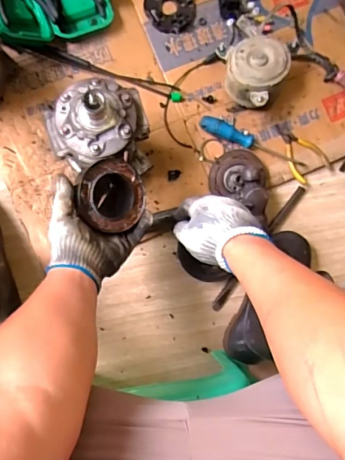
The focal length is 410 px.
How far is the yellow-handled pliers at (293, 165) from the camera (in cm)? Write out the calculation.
Edges: (275, 125), (332, 169)
True size across the line of sight ≈ 13.0 cm
Size in the image = √((332 - 275)² + (169 - 125)²) = 72 px
Depth = focal length · true size / size in the image = 410 · 13.0 / 72 = 74.0 cm
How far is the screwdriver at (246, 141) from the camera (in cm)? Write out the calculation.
Edges: (202, 117), (302, 166)
True size across the line of sight ≈ 19.9 cm
Size in the image = √((302 - 202)² + (166 - 117)²) = 111 px
Depth = focal length · true size / size in the image = 410 · 19.9 / 111 = 73.5 cm
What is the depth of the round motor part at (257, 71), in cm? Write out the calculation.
Edges: (257, 34), (257, 108)
True size across the line of sight ≈ 12.8 cm
Size in the image = 108 - 34 = 74 px
Depth = focal length · true size / size in the image = 410 · 12.8 / 74 = 70.9 cm
